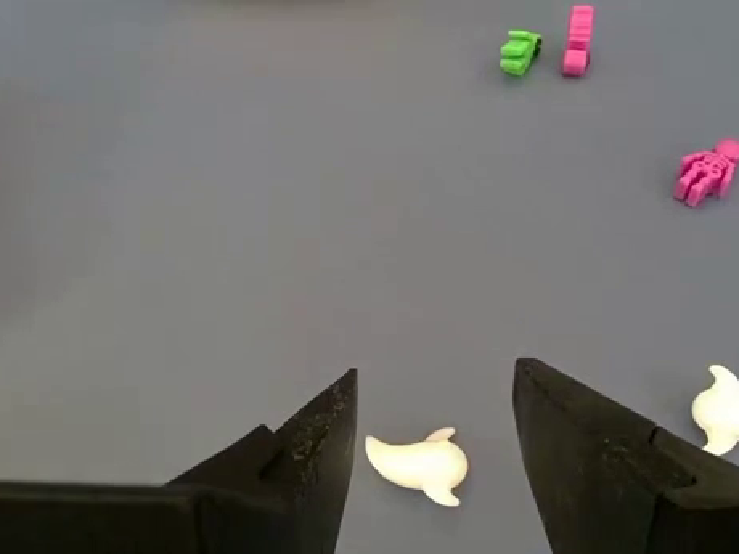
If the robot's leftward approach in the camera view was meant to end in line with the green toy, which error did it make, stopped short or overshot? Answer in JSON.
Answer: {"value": "overshot"}
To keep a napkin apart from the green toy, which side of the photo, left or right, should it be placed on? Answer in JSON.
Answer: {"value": "left"}
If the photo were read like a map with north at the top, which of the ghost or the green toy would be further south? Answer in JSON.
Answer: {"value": "the ghost"}
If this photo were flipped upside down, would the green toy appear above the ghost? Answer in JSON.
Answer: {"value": "no"}
